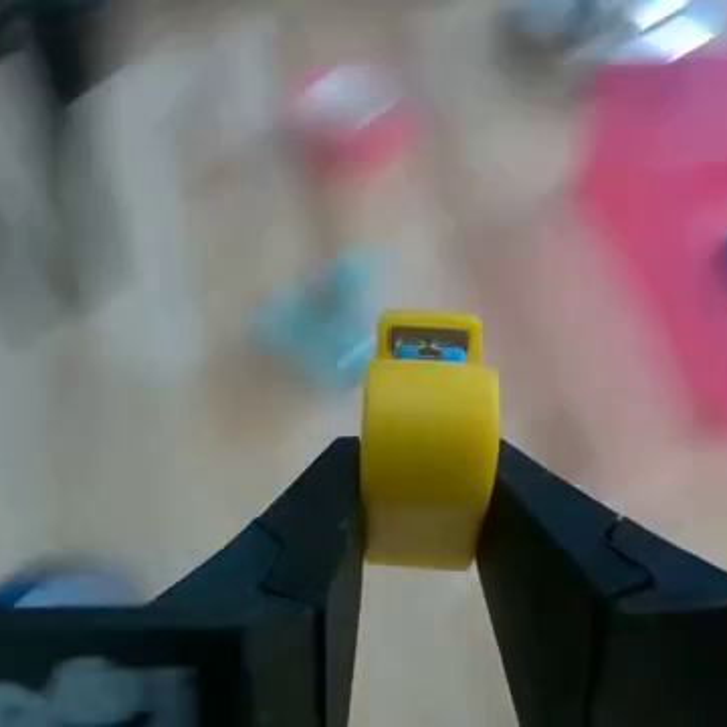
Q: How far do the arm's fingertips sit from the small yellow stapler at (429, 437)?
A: 0.026 meters.
